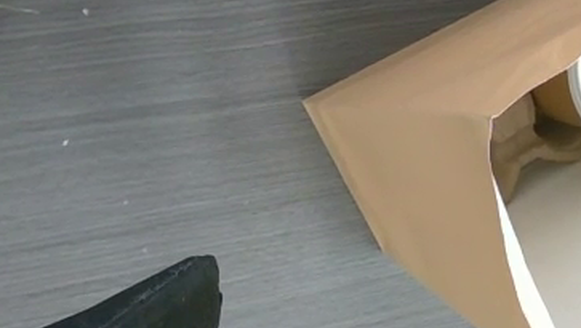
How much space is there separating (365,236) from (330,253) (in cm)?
2.5

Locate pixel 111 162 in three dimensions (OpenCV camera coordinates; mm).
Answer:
(-98, 0, 422)

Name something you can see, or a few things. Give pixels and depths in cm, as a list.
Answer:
- tan moulded carrier [528,136]: 42.3 cm

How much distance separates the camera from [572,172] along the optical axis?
15.98 inches

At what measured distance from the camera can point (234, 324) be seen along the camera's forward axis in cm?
44.0

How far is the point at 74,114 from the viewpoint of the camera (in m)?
0.42

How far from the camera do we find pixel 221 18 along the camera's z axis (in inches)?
16.72

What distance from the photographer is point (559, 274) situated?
29.8 cm

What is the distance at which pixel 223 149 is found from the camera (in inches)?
16.94

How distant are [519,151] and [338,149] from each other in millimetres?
119

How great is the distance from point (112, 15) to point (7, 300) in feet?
0.56

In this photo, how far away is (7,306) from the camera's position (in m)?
0.42

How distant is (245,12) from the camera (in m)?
0.43

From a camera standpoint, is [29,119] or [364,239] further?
[364,239]

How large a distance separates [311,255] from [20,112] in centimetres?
18.2

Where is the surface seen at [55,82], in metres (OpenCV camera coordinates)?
(-0.125, -0.044, 0.415)
